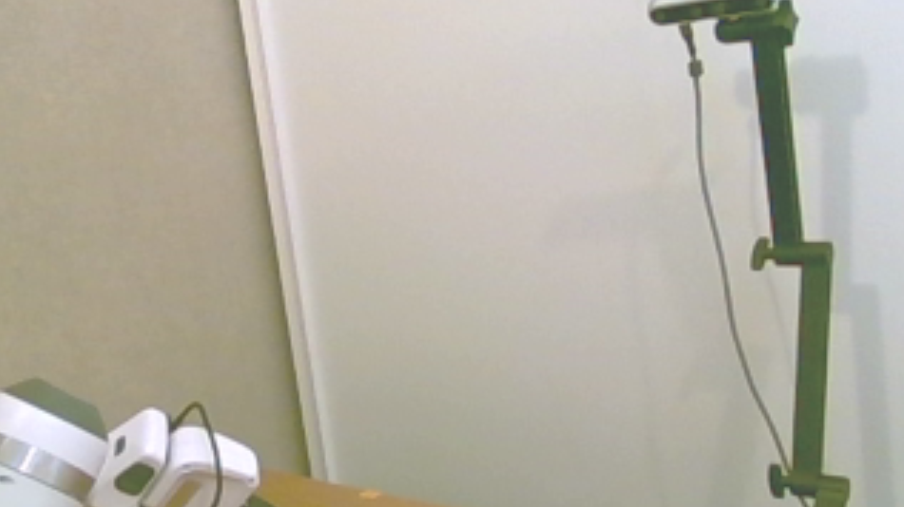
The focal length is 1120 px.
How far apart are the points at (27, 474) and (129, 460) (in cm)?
12.2
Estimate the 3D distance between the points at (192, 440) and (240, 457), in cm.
4.2
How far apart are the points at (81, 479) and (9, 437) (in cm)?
5.7
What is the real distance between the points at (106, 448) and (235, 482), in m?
0.134
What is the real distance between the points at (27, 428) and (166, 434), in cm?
14.0
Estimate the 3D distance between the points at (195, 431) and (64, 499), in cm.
15.3
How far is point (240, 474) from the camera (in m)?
0.892
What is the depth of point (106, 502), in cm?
86.7
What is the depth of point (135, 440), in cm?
88.5
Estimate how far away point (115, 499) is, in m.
0.869
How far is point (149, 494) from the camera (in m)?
0.882
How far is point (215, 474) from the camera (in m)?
0.891
